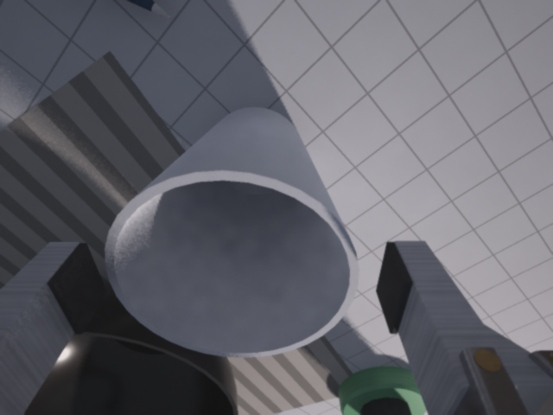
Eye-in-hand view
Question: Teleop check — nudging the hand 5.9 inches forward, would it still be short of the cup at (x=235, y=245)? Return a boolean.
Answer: false

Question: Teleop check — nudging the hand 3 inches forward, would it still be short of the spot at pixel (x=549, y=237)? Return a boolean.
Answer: true

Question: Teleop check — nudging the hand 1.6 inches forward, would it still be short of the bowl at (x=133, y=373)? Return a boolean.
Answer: true

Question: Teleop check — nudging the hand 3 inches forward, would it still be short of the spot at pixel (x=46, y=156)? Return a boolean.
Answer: true

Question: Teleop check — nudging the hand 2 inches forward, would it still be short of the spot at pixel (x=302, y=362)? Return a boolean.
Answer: true

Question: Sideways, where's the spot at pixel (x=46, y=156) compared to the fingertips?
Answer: From here, 13.7 centimeters to the left.

